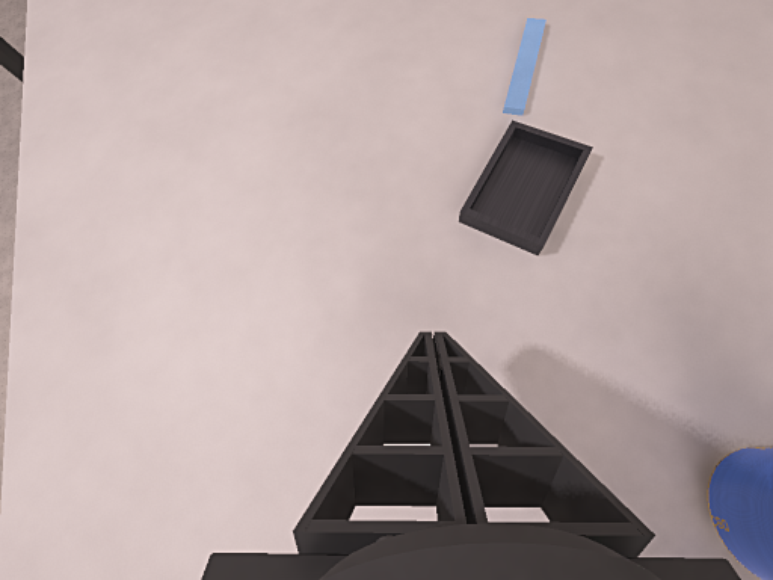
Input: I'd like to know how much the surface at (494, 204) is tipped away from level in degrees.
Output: 0
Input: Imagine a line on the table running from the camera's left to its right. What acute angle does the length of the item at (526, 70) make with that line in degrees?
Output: 73
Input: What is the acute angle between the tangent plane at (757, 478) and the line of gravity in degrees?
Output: 0
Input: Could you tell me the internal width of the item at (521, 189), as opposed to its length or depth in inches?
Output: 1.6
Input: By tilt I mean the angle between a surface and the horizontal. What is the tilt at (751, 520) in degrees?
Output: 90
